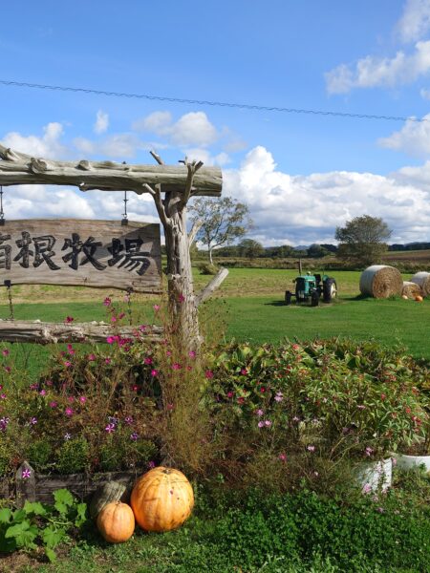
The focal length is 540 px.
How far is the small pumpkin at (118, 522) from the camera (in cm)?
388.9
